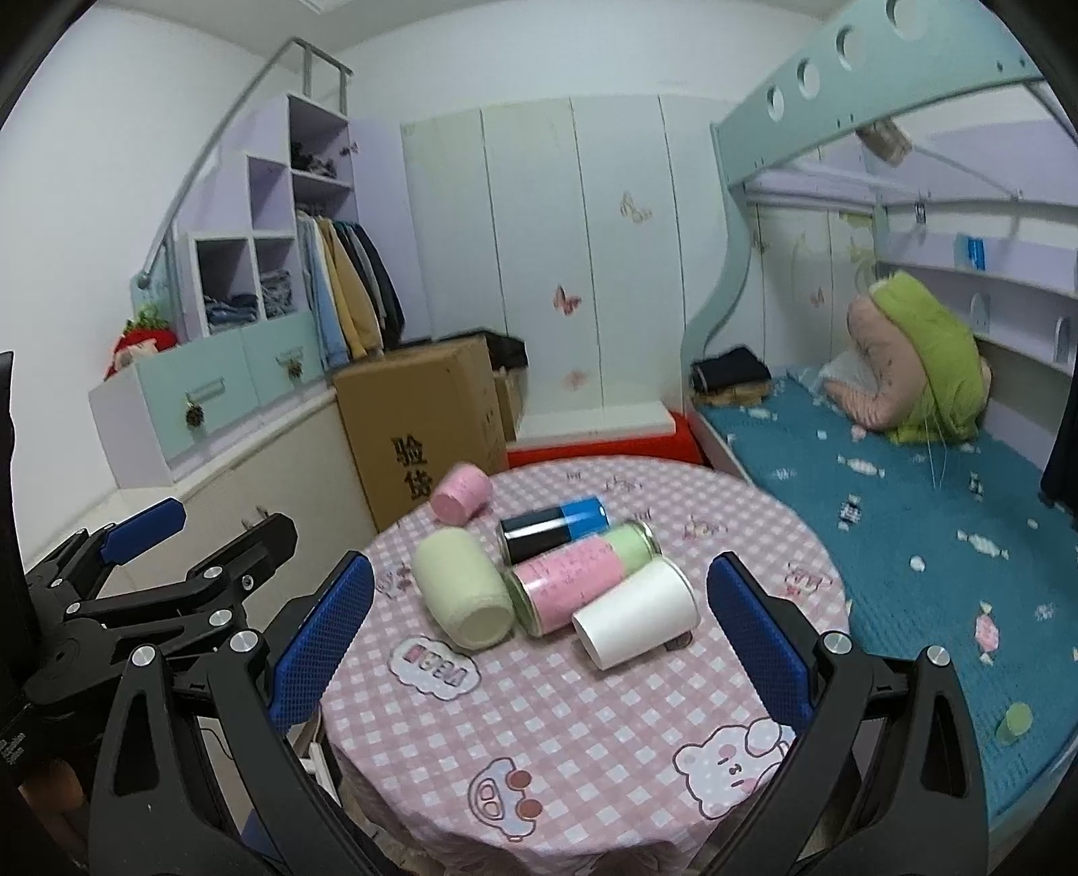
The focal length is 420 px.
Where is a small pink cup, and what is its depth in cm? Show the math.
Location: (461, 492)
Endpoints: (438, 522), (483, 471)
Span in pixels = sqrt((483 - 438)**2 + (522 - 471)**2) = 68 px
Actual span ~ 9.2 cm
Distance = focal length * actual span / span in pixels = 420 * 9.2 / 68 = 56.8 cm
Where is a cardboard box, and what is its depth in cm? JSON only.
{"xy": [431, 431], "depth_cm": 120.7}
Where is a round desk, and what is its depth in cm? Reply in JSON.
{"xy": [592, 740], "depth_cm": 23.8}
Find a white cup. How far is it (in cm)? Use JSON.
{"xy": [635, 614], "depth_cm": 28.7}
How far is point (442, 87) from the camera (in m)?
1.361
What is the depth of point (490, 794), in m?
0.203
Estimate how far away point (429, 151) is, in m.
1.489
